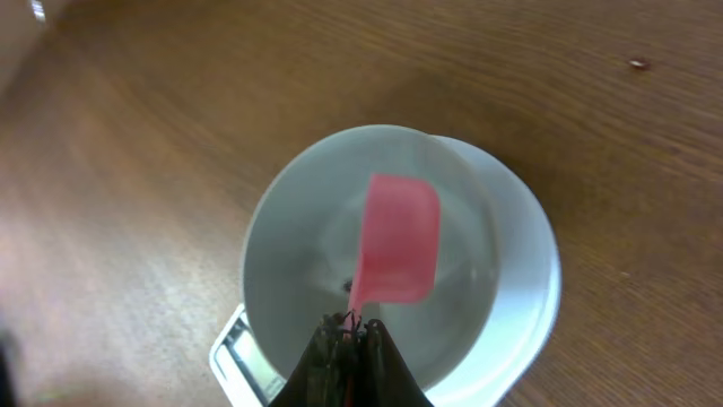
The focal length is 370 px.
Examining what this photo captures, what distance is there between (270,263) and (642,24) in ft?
0.845

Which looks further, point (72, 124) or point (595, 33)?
point (72, 124)

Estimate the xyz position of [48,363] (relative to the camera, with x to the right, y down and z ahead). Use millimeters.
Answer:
(-308, 159, 361)

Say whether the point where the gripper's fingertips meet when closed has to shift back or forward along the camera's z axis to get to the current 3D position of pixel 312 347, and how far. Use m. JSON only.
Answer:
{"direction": "back", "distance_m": 0.020}

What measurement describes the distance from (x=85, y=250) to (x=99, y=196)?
0.063 meters

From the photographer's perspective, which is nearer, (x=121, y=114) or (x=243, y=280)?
(x=243, y=280)

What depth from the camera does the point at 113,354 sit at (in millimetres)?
325

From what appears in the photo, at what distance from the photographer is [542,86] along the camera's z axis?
232 mm

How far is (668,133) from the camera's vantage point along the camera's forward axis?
194 mm

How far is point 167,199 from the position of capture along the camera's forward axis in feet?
1.177

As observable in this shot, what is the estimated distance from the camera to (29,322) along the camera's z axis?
15.62 inches

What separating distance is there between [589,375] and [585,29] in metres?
0.204

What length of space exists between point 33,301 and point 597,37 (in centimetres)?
58.6

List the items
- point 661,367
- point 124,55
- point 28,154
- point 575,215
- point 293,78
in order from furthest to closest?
point 28,154
point 124,55
point 293,78
point 575,215
point 661,367

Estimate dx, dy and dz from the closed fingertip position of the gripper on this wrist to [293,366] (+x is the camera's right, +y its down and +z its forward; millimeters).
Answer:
(-28, 36, 63)

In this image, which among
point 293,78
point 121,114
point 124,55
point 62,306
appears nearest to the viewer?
point 293,78

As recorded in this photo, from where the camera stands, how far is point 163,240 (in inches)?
13.51

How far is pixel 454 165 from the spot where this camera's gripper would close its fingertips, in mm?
86

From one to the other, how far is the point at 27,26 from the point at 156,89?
415 millimetres

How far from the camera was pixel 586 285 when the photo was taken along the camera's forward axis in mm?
188

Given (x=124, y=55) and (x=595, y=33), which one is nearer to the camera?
(x=595, y=33)

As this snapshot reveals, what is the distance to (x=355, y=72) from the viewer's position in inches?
11.99

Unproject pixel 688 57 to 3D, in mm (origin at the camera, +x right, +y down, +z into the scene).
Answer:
(183, -81, 202)

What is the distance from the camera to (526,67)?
0.789 ft

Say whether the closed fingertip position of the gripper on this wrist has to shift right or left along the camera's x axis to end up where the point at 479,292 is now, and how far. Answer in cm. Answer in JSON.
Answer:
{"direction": "right", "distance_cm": 5.0}

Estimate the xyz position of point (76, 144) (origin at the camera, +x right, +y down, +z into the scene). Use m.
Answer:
(-0.373, -0.078, 0.480)

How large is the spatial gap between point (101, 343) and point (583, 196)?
0.411 m
